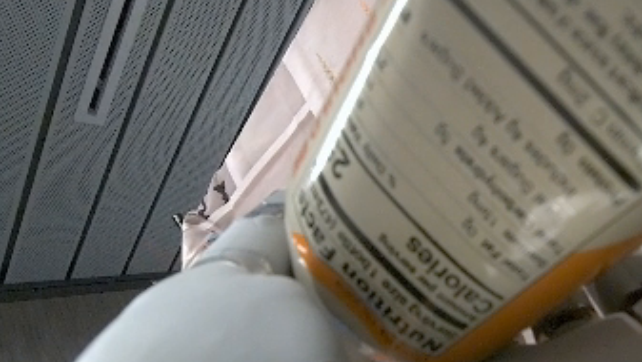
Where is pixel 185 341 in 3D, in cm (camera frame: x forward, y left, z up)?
(6.0, 1.7, -2.0)

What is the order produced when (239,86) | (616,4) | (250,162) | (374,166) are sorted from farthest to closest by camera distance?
(239,86) → (250,162) → (374,166) → (616,4)

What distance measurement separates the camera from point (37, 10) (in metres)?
1.33

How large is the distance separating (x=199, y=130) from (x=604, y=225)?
1.76 metres

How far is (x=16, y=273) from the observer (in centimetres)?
178.2

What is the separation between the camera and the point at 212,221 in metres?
0.94

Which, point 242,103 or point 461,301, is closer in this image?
point 461,301

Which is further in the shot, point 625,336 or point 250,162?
point 250,162

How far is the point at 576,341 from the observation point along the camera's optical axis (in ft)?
0.20

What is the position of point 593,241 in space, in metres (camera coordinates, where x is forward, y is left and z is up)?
(0.055, -0.040, -0.008)

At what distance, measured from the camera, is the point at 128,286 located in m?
2.00

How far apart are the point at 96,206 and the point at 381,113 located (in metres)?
1.88

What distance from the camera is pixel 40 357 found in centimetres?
163.6

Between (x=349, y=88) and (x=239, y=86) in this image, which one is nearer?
(x=349, y=88)

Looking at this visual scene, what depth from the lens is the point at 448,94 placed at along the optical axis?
0.186 ft

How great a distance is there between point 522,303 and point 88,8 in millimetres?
1509

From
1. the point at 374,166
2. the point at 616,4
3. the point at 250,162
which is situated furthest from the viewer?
the point at 250,162

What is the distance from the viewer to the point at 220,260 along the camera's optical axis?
0.09 m

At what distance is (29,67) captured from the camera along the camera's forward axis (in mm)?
1404

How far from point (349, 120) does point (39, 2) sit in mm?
1477

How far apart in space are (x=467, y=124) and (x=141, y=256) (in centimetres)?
211.2

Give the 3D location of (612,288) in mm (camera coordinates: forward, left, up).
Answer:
(76, -61, -20)

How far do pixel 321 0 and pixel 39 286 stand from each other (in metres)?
1.59
